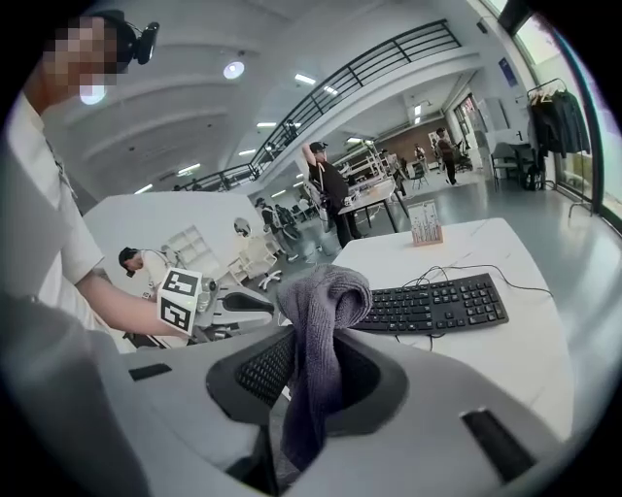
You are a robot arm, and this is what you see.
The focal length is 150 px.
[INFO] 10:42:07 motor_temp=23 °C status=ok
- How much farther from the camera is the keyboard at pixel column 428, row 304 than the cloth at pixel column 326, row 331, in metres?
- 0.17m
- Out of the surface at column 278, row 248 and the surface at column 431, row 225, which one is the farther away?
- The surface at column 278, row 248
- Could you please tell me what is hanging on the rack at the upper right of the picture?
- Dark clothes are hanging on the rack.
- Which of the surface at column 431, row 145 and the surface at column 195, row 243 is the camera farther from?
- The surface at column 431, row 145
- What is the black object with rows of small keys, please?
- A computer keyboard
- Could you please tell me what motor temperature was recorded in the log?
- The recorded motor temperature was 23 °C.
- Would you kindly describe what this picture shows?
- A gripper holds a grey-purple knitted cloth beside a white table with a keyboard on it, while several people are around a large, bright room with an upper railing.
